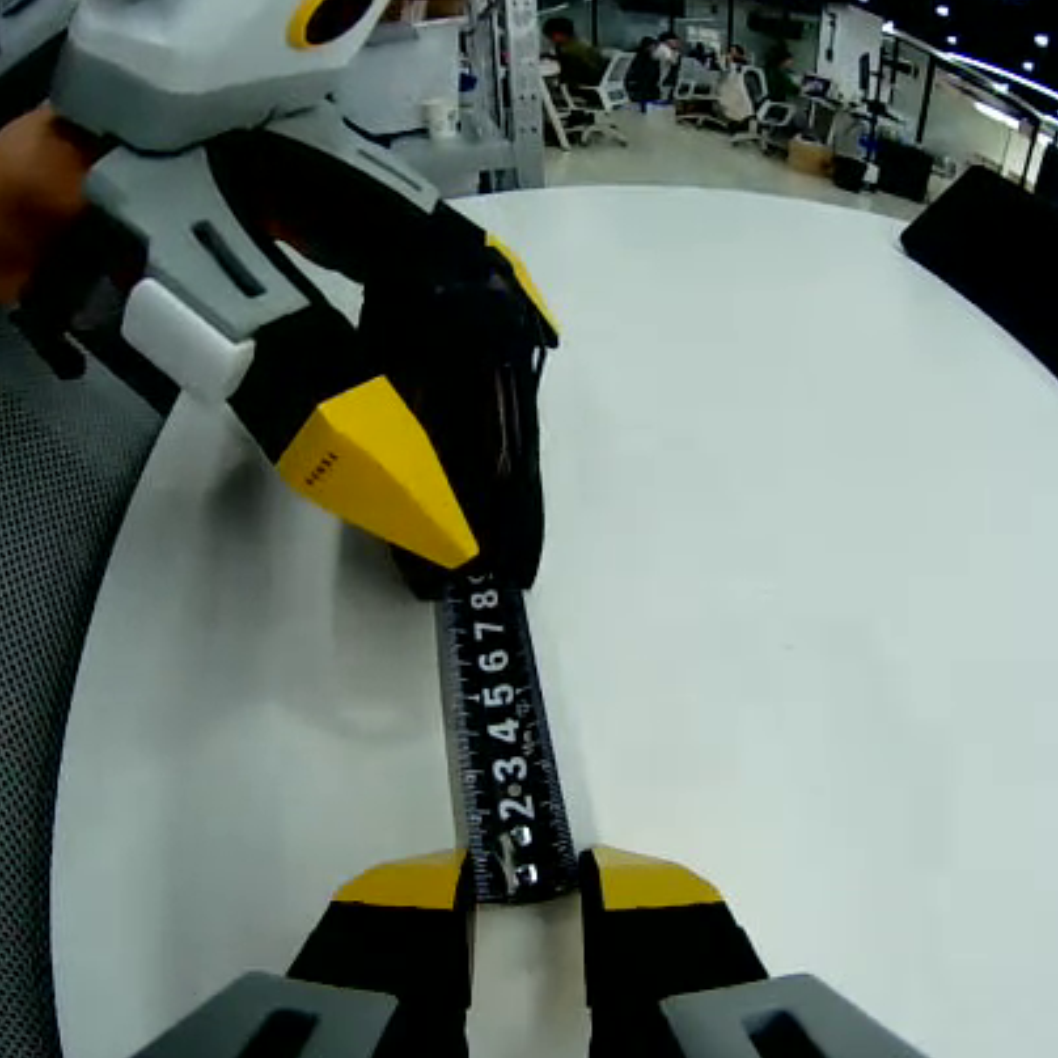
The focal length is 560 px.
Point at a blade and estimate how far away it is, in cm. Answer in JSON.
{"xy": [496, 708], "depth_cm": 13.3}
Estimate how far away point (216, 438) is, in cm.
22.8
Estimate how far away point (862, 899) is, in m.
0.106
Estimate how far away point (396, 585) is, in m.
0.172
